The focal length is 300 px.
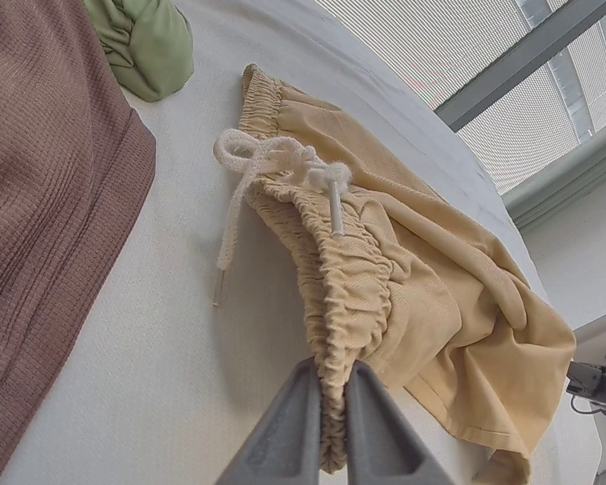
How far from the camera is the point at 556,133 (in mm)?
1239

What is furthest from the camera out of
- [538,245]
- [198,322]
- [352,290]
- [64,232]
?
[538,245]

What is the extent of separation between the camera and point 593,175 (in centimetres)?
127.0

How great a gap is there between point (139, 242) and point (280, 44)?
0.352 meters

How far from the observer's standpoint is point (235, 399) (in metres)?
0.133

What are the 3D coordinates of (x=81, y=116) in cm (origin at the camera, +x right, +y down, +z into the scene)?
(-10.8, -5.7, 11.5)

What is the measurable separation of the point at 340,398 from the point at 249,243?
123 mm

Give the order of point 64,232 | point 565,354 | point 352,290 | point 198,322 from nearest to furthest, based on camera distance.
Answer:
point 352,290 < point 64,232 < point 198,322 < point 565,354

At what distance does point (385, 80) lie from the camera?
2.374ft

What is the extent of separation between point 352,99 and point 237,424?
1.463 ft

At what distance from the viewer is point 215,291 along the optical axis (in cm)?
15.3

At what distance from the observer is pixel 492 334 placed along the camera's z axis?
224mm

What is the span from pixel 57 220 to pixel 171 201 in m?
0.063

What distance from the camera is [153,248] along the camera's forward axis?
141mm

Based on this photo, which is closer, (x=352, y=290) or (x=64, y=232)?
(x=352, y=290)

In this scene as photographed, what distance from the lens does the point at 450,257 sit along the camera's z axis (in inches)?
7.13

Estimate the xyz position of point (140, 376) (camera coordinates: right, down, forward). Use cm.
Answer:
(-6.8, 5.7, 11.2)

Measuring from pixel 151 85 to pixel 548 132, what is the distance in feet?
6.149

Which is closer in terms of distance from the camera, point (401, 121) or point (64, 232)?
point (64, 232)

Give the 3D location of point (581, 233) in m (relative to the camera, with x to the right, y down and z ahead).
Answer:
(1.739, -0.008, 1.393)

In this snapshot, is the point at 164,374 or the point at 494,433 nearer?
the point at 164,374

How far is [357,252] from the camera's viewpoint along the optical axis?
93 mm

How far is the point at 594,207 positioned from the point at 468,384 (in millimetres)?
2044
